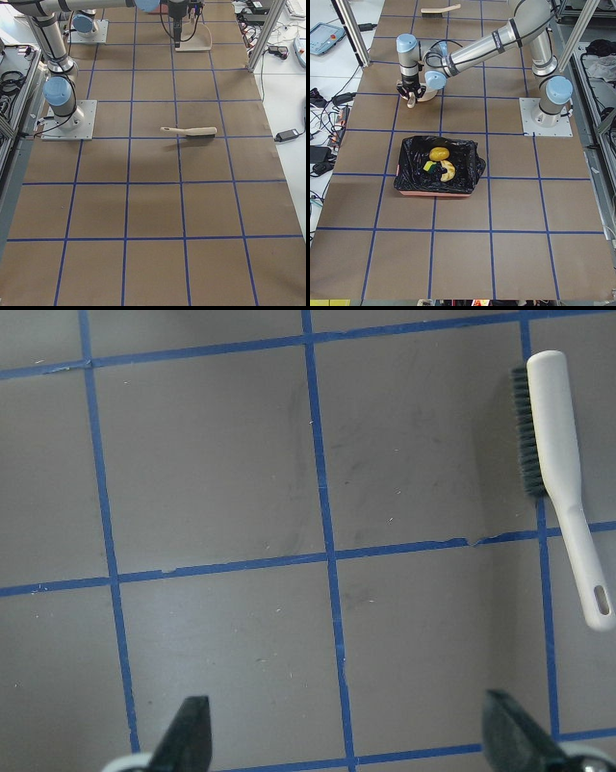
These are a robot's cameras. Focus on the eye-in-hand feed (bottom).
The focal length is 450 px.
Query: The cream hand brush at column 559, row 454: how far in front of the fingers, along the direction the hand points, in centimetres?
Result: Measured along the approach axis, the fingertips are short of the cream hand brush at column 559, row 454 by 29.2 cm.
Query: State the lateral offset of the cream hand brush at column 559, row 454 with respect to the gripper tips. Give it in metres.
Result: In the left-right direction, the cream hand brush at column 559, row 454 is displaced from the claw by 0.229 m right.
